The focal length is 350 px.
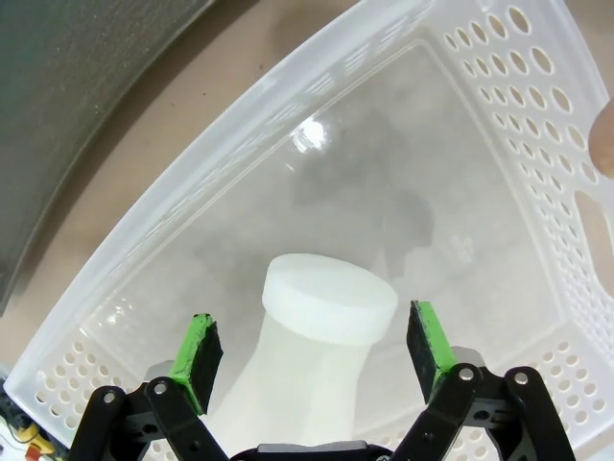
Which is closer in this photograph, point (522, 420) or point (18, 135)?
point (522, 420)

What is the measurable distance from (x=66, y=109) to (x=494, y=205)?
0.693 ft

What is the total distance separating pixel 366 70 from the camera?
0.124 metres

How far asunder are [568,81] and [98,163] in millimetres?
189

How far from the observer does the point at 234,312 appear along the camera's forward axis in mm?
179

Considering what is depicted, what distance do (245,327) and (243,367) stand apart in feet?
0.108

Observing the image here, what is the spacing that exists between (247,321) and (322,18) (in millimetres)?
149

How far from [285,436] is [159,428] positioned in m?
0.058

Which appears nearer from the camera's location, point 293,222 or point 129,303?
point 293,222

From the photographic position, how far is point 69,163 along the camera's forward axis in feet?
0.483

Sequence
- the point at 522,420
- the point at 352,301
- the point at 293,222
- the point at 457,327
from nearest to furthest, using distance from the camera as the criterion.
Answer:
the point at 522,420, the point at 352,301, the point at 293,222, the point at 457,327

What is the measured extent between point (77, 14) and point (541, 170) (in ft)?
0.708

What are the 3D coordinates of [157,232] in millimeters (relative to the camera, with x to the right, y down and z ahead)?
(-73, -3, 160)

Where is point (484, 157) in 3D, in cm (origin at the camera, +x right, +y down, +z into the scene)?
(7.6, -3.5, 13.5)

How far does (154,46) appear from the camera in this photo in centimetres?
12.2

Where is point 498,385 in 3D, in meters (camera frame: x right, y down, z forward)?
(0.057, 0.044, 0.088)

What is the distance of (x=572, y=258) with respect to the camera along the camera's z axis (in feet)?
0.429

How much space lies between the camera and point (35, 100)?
0.133 m

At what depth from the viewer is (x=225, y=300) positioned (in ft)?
0.575

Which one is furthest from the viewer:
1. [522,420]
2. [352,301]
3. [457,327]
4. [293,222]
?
[457,327]

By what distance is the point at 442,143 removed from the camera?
0.439 feet

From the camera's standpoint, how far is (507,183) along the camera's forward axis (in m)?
0.138

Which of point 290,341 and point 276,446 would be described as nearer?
point 276,446
